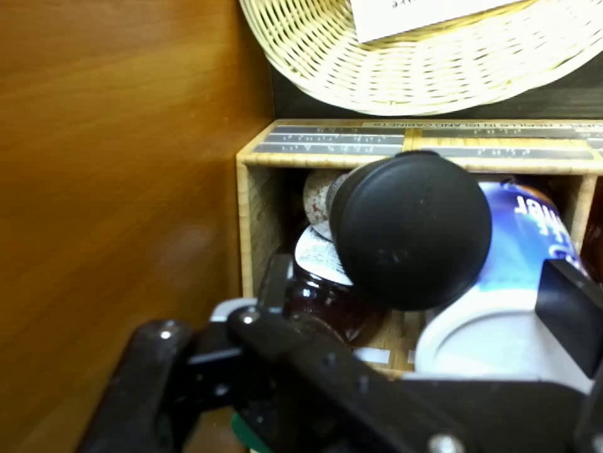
Which is further off, pixel (406, 194) or pixel (202, 213)?
pixel (202, 213)
How far from the camera would you say pixel (547, 155) is (cm)? Number only.
23.6
I'm wondering how far pixel (202, 213) is from pixel (465, 136). [cm] Number only.
16.0
Answer this for the image: pixel (352, 65) closer to the camera than pixel (38, 33)?
No
what is distance of pixel (465, 136) to the camera
[cm] Number only.
27.2
